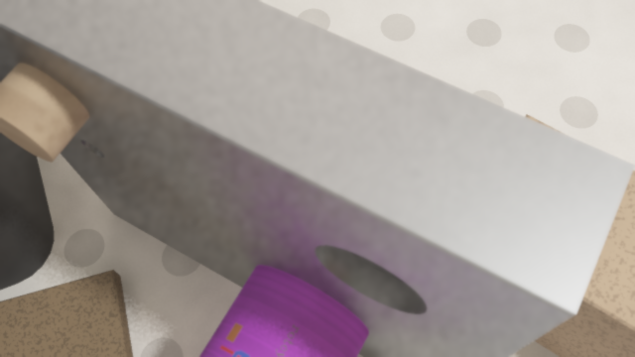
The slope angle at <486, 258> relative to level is 0°.
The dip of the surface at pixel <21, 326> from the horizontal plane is 0°.
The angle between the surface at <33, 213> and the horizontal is 90°.
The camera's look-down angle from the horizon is 65°.
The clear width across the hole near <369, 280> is 3.0 centimetres.
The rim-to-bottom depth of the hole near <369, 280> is 0.8 centimetres.
